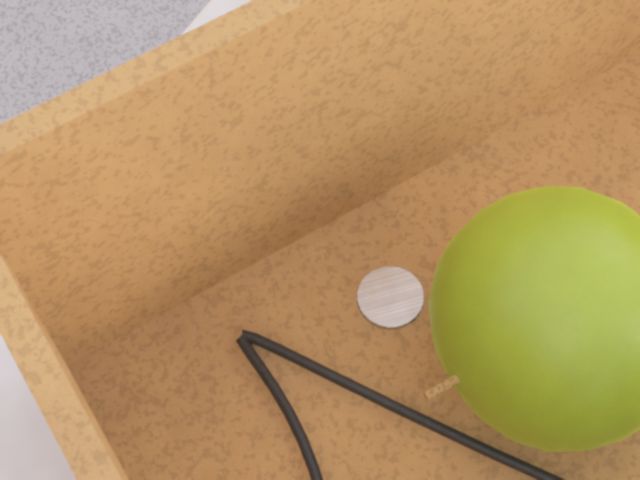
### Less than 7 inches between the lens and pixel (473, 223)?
no

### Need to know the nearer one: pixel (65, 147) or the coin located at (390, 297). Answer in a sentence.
That would be pixel (65, 147).

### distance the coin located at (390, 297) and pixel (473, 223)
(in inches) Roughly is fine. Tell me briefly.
~2 inches

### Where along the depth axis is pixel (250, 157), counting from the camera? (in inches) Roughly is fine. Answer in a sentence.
The camera is 13 inches from pixel (250, 157).

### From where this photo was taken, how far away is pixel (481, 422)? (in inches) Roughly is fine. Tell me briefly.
Around 14 inches.

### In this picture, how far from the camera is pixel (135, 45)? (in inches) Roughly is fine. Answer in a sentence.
Its depth is about 52 inches.

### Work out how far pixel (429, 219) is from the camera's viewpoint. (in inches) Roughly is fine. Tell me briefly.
Looks like 16 inches.

